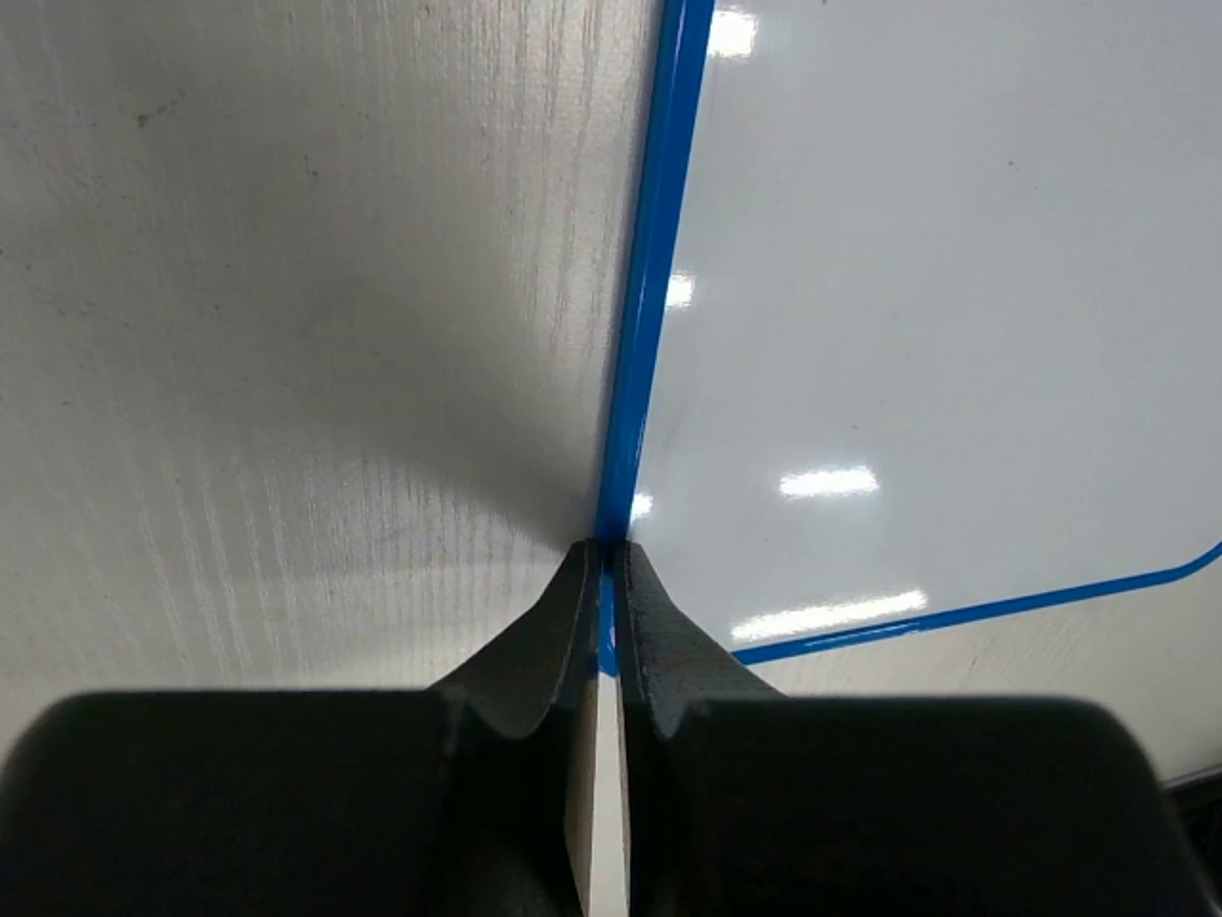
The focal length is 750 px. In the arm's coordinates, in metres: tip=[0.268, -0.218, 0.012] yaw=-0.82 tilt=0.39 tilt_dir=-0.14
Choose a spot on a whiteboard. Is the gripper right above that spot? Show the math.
Whiteboard: at (917, 287)
Spot straight below the gripper: (601, 545)
Gap right in the image ≈ 0.060 m
Gap up in the image ≈ 0.048 m
Image right, in the arm's axes = (cos(yaw), sin(yaw)) = (cos(-0.82), sin(-0.82)) = (0.682, -0.731)
Image up, in the arm's axes = (-sin(yaw), cos(yaw)) = (0.731, 0.682)
Move = gap right × image right + gap up × image up = 0.060 × (0.682, -0.731) + 0.048 × (0.731, 0.682) = (0.076, -0.011) m
Target = tip + move = (0.268, -0.218) + (0.076, -0.011) = (0.344, -0.229) m
Distance to move = √(0.076² + (-0.011)²) = 0.077 m
Lined up (within 0.02 m)? 0.077 ≥ 0.02, so no
